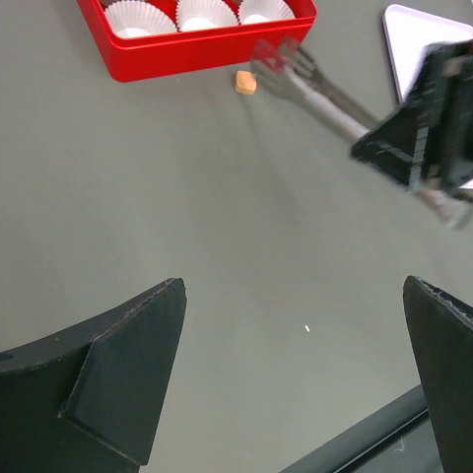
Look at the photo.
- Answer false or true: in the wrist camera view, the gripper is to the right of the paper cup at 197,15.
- True.
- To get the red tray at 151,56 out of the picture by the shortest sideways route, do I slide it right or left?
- Left.
